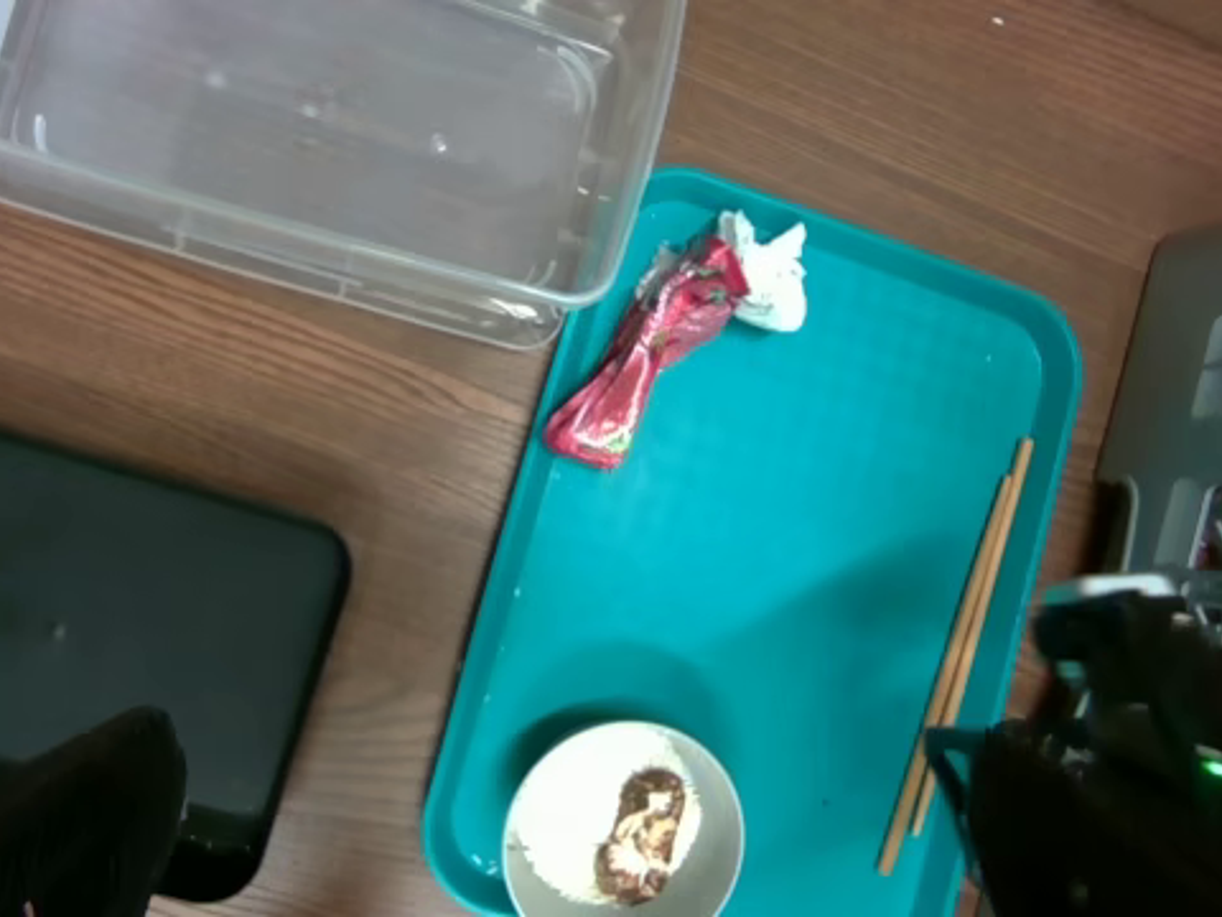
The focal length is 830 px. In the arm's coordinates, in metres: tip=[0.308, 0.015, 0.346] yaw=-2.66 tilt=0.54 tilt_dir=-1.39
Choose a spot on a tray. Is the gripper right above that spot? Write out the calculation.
Tray: at (721, 597)
Where the gripper would land: (458, 559)
Gap right in the image ≈ 0.145 m
Gap up in the image ≈ -0.020 m
Image right, in the arm's axes = (cos(yaw), sin(yaw)) = (cos(-2.66), sin(-2.66)) = (-0.886, -0.463)
Image up, in the arm's axes = (-sin(yaw), cos(yaw)) = (0.463, -0.886)
Move = gap right · image right + gap up · image up = 0.145 · (-0.886, -0.463) + (-0.020) · (0.463, -0.886) = (-0.138, -0.049) m
Goal = tip + move = (0.308, 0.015) + (-0.138, -0.049) = (0.170, -0.034) m
Length of the move = √((-0.138)² + (-0.049)²) = 0.146 m
Lined up (within 0.02 m)? 0.146 ≥ 0.02, so no
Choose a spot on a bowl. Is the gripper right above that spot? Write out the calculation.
Bowl: at (568, 790)
Where the gripper would land: (458, 559)
Gap right in the image ≈ 0.058 m
Gap up in the image ≈ -0.117 m
Image right, in the arm's axes = (cos(yaw), sin(yaw)) = (cos(-2.66), sin(-2.66)) = (-0.886, -0.463)
Image up, in the arm's axes = (-sin(yaw), cos(yaw)) = (0.463, -0.886)
Move = gap right · image right + gap up · image up = 0.058 · (-0.886, -0.463) + (-0.117) · (0.463, -0.886) = (-0.106, 0.077) m
Goal = tip + move = (0.308, 0.015) + (-0.106, 0.077) = (0.202, 0.092) m
Length of the move = √((-0.106)² + 0.077²) = 0.131 m
Lined up (within 0.02 m)? 0.131 ≥ 0.02, so no
